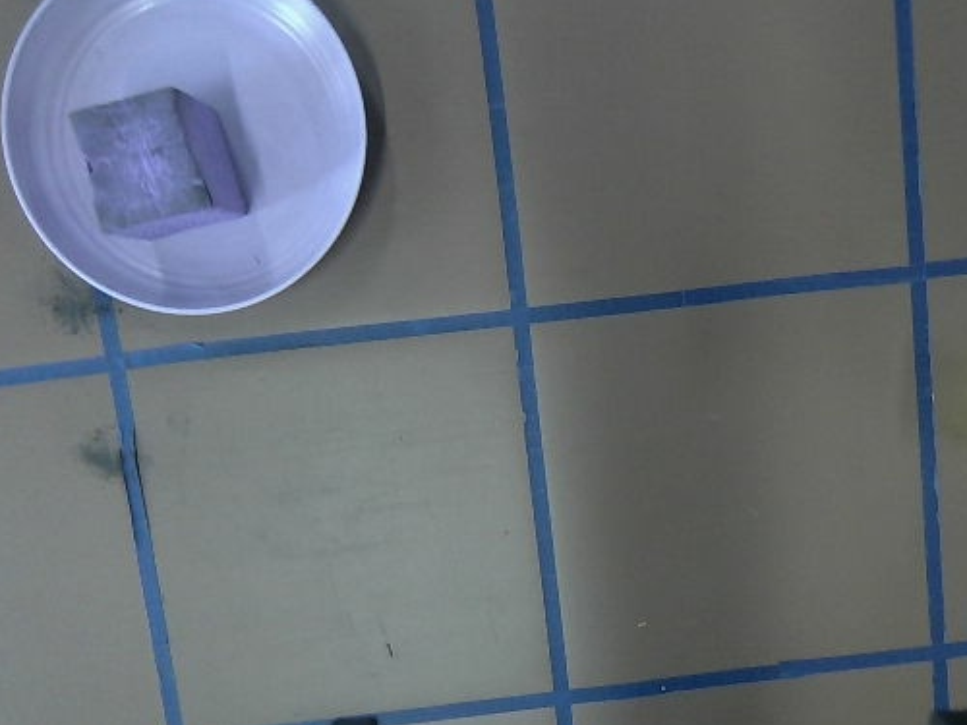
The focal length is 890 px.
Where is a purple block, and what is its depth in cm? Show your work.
Pixel: (157, 163)
Endpoints: (91, 180), (225, 143)
Apparent size = sqrt((225 - 91)^2 + (180 - 143)^2) = 139 px
Real size: about 7.4 cm
Distance from the camera = focal length * real size / apparent size = 890 * 7.4 / 139 = 47.4 cm
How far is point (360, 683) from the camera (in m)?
0.556
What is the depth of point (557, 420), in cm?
54.2
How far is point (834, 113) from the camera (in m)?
0.526
